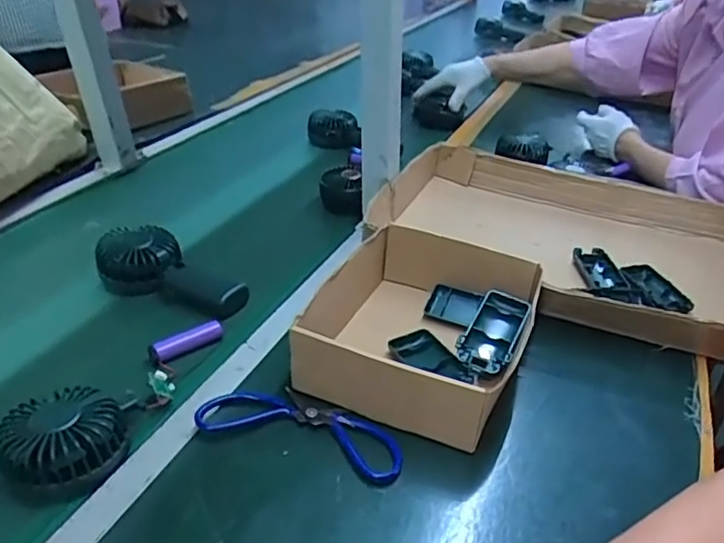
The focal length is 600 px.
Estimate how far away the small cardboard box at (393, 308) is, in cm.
56.9
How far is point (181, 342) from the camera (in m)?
0.573
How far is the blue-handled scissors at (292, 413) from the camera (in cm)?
49.5
